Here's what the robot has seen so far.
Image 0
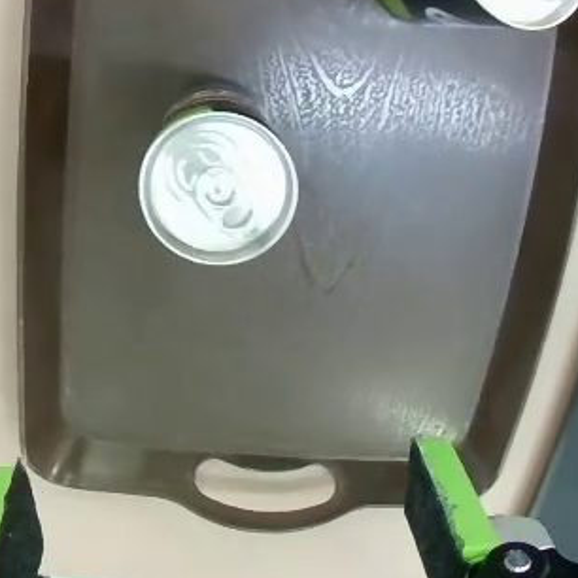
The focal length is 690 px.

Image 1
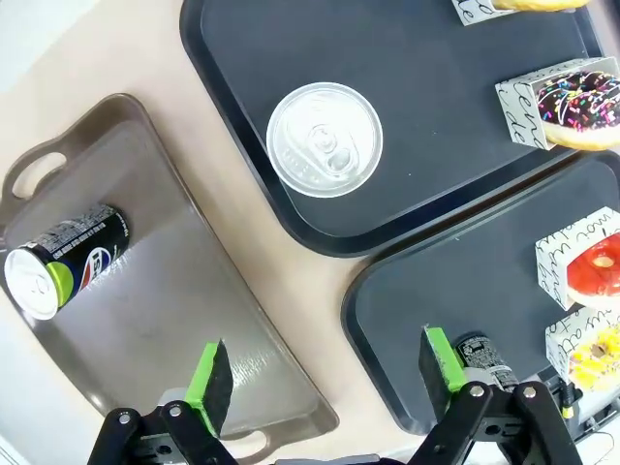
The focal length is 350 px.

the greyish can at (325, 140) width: 2.0 inches
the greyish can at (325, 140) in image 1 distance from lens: 5.8 inches
